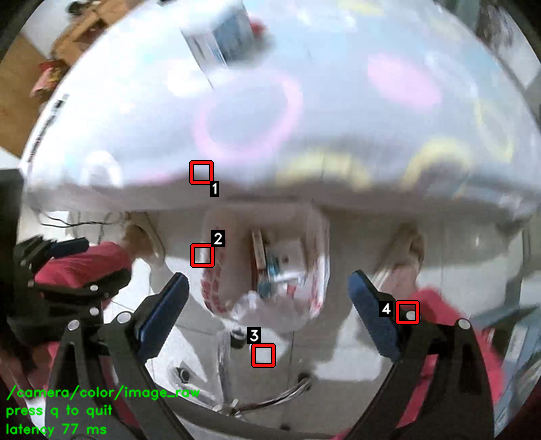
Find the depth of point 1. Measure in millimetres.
178 millimeters
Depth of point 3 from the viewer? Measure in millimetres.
520 millimeters
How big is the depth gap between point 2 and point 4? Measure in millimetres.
311 millimeters
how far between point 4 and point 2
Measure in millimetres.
365 millimeters
